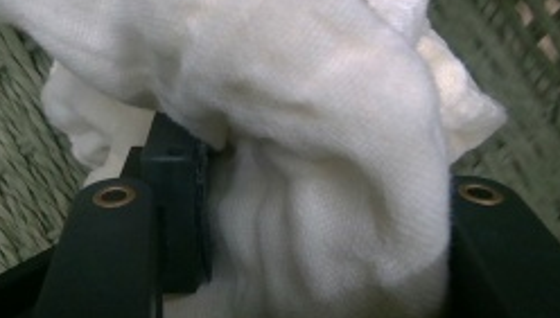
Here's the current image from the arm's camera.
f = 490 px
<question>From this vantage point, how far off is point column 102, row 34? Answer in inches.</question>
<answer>3.1 inches.</answer>
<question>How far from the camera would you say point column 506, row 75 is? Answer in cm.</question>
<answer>15.1 centimetres.</answer>
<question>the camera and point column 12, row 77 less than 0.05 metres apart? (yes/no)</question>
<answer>No.</answer>
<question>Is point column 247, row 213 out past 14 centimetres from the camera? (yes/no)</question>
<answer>No.</answer>
